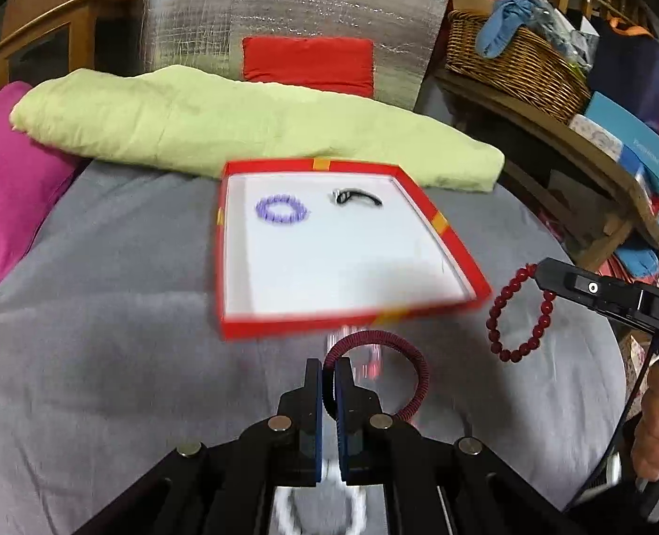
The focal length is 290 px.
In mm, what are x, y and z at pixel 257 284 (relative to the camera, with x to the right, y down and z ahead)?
(-65, 15, 256)

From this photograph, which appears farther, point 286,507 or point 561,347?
point 561,347

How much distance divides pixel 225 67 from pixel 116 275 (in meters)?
0.837

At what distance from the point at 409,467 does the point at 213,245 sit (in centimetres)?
28.0

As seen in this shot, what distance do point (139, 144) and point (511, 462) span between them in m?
0.545

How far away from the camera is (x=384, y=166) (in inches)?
17.04

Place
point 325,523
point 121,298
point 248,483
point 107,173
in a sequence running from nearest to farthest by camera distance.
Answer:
point 248,483, point 325,523, point 121,298, point 107,173

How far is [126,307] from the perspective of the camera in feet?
0.695

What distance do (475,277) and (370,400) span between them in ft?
0.852

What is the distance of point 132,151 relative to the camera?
0.302 metres

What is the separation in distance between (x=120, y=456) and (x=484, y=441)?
0.281m

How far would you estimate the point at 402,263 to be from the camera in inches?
12.31

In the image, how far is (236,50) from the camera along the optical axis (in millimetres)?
691

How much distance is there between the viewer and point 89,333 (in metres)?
0.183

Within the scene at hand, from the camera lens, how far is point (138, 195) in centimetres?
32.5

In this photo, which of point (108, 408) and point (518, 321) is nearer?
point (108, 408)

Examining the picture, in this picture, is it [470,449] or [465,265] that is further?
[465,265]

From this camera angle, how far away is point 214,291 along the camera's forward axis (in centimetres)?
24.6

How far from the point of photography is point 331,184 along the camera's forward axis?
0.402 m

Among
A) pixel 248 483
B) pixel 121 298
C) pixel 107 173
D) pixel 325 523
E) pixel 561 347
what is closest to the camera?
pixel 248 483

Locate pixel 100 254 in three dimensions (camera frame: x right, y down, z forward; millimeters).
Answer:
(-250, -20, 244)

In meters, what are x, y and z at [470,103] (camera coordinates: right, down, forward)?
(0.566, -0.673, 0.932)

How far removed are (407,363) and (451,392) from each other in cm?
4.7
